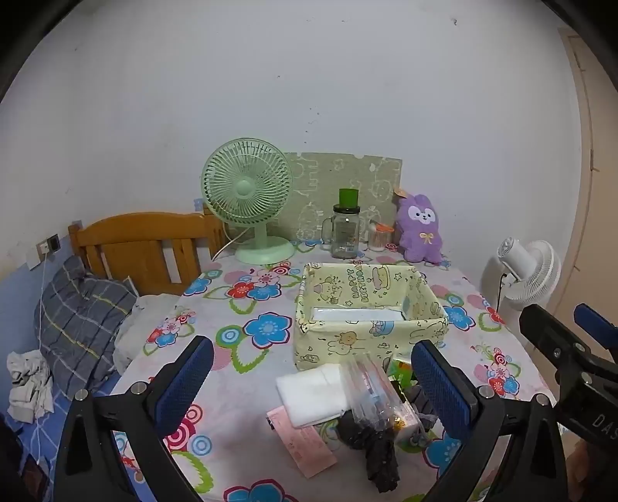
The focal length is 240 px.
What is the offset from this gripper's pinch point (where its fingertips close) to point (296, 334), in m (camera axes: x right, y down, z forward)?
(-0.018, 0.042, 0.148)

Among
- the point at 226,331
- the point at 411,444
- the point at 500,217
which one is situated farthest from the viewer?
the point at 500,217

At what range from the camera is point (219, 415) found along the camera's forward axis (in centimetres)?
24.0

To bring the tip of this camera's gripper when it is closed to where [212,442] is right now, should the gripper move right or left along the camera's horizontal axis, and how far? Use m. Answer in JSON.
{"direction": "left", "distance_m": 0.114}

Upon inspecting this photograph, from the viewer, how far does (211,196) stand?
50.3 centimetres

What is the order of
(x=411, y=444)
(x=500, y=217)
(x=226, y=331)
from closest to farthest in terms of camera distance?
(x=411, y=444) → (x=226, y=331) → (x=500, y=217)

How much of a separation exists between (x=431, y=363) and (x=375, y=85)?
76.0cm

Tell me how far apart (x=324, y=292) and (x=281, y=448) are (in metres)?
0.265

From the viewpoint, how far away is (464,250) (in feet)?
2.507

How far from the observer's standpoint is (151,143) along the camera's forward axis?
611mm

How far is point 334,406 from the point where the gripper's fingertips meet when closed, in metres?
0.159

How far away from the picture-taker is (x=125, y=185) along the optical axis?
26.57 inches

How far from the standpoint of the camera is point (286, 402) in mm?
247

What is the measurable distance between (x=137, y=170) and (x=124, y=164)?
0.081 metres

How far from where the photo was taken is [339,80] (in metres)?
0.538

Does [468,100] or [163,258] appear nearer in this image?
[468,100]

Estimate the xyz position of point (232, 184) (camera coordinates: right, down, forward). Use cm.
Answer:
(-17.2, -18.6, 47.6)

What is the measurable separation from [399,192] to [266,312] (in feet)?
1.758

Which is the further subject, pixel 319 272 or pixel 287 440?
pixel 319 272

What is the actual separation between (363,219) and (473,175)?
1.460 feet

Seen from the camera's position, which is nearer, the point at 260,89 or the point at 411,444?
the point at 411,444

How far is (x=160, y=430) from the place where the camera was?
0.162 feet

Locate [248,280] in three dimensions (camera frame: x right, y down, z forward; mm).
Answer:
(-146, 24, 541)

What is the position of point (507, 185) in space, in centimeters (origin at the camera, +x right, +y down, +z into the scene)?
(74.9, -32.4, 63.4)

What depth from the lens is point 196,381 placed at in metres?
0.081

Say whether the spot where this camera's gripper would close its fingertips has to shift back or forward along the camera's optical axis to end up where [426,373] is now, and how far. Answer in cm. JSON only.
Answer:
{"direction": "back", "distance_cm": 4.3}

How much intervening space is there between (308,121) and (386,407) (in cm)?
70.8
